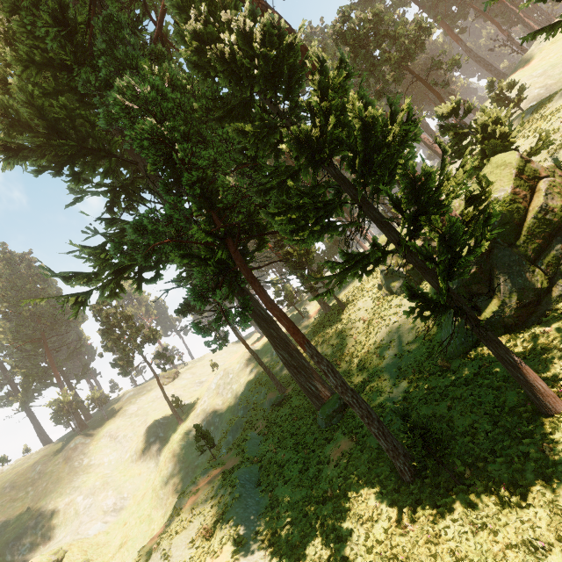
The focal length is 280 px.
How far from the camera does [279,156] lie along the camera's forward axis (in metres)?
14.6

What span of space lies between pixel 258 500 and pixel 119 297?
19347mm

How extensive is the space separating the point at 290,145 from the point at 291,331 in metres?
8.66

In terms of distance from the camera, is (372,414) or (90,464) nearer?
(372,414)

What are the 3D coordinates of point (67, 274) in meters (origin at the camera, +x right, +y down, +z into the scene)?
(-15.22, -0.47, 20.00)

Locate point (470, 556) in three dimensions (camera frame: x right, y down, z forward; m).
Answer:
(6.00, 8.73, 8.91)

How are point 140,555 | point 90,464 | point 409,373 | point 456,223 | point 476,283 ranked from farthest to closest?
point 90,464
point 140,555
point 409,373
point 476,283
point 456,223

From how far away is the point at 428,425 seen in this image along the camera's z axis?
11.2 metres

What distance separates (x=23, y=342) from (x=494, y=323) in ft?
287

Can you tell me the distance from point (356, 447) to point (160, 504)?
3050 centimetres

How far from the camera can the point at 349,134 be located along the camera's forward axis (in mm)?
11289

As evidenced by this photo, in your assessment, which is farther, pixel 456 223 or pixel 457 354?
pixel 457 354

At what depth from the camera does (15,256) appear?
69188 millimetres

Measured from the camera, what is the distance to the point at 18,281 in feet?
210

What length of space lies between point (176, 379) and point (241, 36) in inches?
2779

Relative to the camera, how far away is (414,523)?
11008 millimetres

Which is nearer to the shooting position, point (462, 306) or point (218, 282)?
point (462, 306)

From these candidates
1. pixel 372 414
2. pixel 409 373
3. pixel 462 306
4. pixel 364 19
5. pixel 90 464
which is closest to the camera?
pixel 462 306

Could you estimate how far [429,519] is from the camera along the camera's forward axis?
35.0 ft

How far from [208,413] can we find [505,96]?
175 feet

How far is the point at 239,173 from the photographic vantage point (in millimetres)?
19031

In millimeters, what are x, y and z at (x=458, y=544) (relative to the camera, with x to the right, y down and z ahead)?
(5977, 8870, 9445)

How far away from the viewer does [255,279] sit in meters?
15.4
